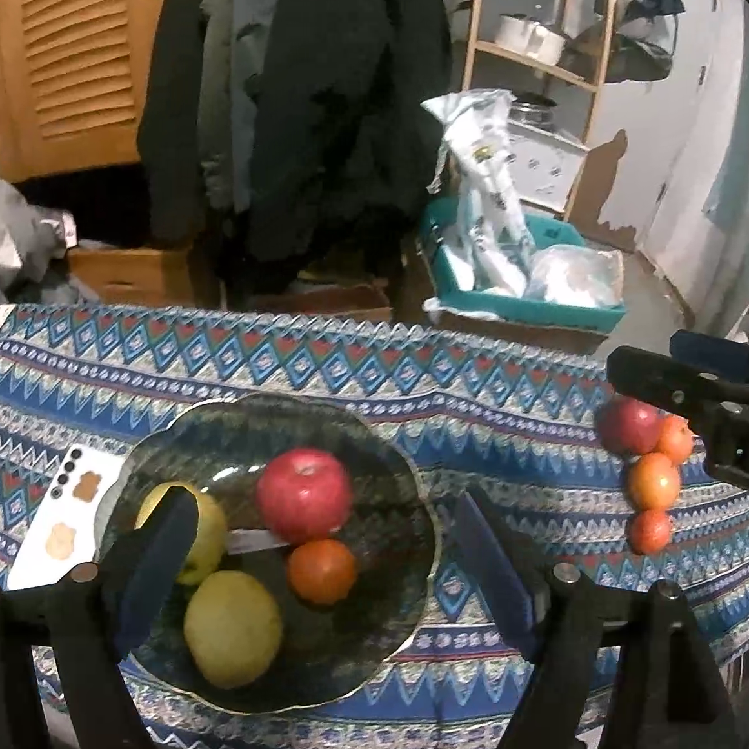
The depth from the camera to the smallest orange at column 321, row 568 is 24 cm.
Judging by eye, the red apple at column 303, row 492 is 26 cm from the camera.
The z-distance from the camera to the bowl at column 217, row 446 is 33 cm.
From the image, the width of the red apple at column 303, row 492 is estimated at 7 cm.
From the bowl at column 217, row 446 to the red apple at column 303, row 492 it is 11 cm.
